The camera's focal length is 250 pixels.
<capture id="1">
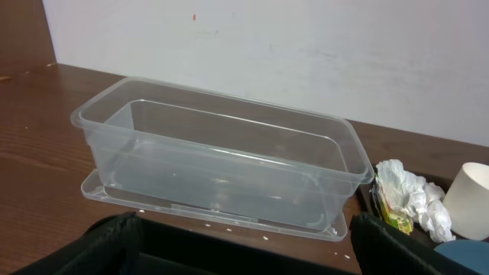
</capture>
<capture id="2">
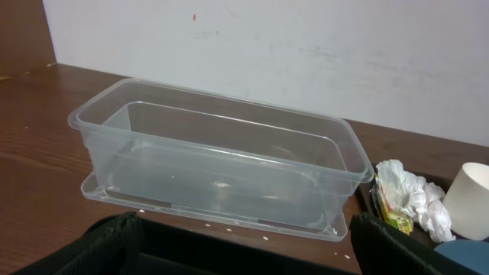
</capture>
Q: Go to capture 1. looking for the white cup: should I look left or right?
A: Right
